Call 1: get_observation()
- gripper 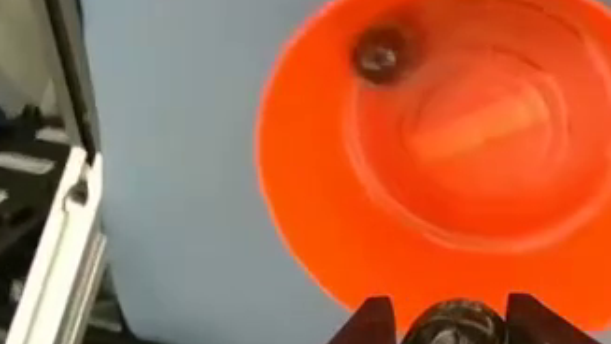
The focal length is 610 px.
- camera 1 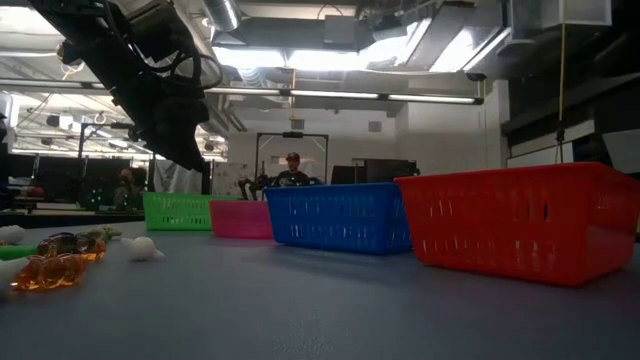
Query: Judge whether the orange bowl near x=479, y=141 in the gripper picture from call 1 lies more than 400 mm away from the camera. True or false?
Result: False.
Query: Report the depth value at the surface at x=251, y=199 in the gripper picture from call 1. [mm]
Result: 244
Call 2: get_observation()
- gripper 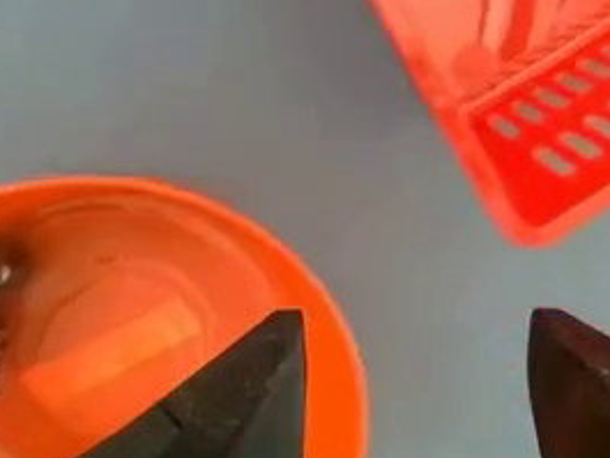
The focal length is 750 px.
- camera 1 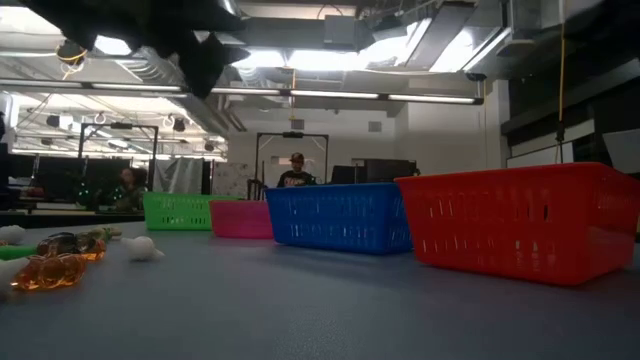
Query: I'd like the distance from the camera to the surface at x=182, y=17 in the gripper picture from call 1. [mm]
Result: 219
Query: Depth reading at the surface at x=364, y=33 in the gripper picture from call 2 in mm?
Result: 189
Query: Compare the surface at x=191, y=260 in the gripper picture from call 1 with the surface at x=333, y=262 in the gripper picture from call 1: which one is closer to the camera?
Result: surface at x=333, y=262 in the gripper picture from call 1
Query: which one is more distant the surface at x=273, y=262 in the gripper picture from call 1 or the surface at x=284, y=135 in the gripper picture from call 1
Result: surface at x=273, y=262 in the gripper picture from call 1
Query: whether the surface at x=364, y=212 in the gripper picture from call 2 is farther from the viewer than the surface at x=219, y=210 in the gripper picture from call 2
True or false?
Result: True.
